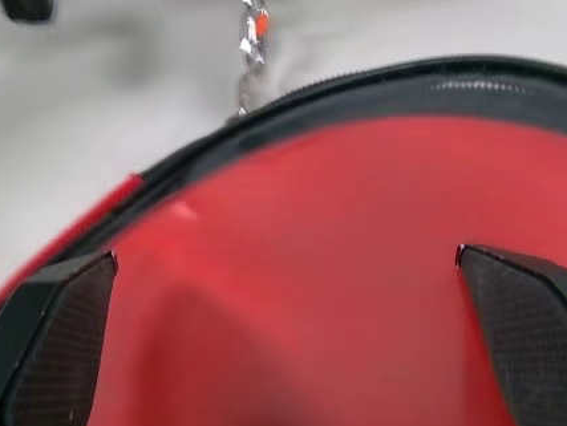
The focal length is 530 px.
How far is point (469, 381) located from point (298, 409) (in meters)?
0.030

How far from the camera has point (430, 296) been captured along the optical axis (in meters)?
0.102

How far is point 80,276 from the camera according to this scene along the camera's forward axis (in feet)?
0.263

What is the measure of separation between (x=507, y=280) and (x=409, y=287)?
0.019m

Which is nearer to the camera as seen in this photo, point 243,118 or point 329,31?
point 243,118

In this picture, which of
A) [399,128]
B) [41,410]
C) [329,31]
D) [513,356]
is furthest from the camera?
[329,31]

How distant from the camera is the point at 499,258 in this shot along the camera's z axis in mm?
93

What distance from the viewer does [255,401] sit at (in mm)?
92

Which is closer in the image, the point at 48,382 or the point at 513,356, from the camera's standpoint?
the point at 48,382

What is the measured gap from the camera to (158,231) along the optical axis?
0.380ft

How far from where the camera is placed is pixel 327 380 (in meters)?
0.093

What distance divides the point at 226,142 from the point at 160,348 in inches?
2.70

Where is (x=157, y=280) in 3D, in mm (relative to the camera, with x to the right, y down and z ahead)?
(-26, 14, 107)

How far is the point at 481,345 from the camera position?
9.7 cm

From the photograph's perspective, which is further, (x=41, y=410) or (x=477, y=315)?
(x=477, y=315)

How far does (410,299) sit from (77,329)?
6.0 cm

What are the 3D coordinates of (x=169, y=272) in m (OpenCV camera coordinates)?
(-0.024, 0.013, 0.108)

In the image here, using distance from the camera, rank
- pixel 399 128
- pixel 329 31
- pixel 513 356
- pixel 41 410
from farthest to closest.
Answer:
1. pixel 329 31
2. pixel 399 128
3. pixel 513 356
4. pixel 41 410

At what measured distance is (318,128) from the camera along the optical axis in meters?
0.136

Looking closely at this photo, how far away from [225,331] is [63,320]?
0.035 meters

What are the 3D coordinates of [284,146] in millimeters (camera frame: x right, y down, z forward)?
(0, -16, 131)

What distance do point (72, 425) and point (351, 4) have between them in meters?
0.186

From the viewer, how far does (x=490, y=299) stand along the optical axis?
9.5cm
